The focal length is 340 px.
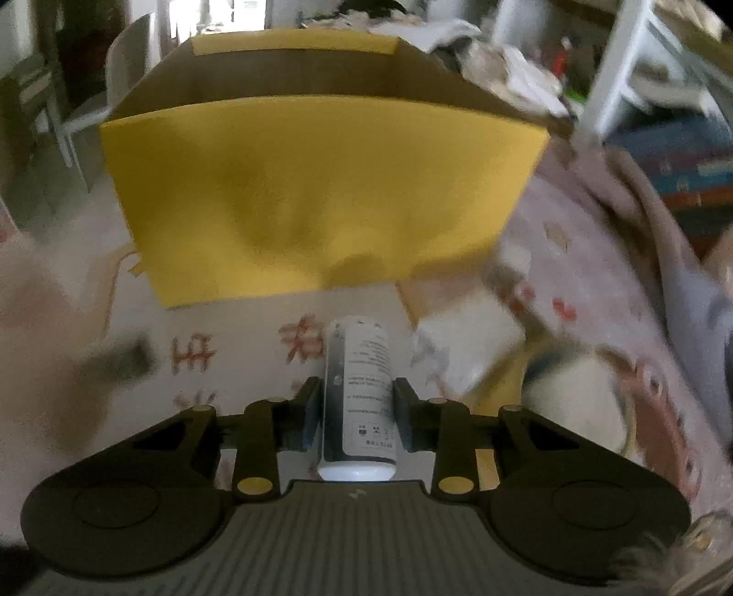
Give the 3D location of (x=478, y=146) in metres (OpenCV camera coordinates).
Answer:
(0.063, -0.080, 0.151)

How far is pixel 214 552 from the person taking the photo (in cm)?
3.6

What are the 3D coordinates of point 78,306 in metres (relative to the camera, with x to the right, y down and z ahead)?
(-0.186, 0.000, 0.175)

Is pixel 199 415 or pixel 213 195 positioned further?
pixel 213 195

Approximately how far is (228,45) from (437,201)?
0.869 feet

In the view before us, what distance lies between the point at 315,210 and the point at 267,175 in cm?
3.2

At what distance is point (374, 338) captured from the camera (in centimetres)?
14.3

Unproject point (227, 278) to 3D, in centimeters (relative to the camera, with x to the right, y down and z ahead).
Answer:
(-7.2, -1.6, 18.6)

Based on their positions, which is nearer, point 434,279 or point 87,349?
point 87,349

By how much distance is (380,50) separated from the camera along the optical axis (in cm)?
28.6

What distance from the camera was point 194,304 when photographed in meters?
0.191

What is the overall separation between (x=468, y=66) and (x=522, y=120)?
1.146 feet

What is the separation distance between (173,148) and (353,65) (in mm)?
270

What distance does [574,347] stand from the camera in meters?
0.147

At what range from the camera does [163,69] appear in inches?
6.70

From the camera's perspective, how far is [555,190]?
35.6cm

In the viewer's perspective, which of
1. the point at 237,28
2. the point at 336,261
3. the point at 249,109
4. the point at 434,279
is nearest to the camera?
the point at 249,109

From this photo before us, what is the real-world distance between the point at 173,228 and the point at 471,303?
0.163 metres

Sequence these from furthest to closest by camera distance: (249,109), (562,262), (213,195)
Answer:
1. (562,262)
2. (213,195)
3. (249,109)

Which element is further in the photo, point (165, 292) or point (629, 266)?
point (629, 266)

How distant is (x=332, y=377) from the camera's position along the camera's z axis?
0.133 m

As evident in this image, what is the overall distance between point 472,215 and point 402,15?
872 mm

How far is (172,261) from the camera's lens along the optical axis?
0.537ft
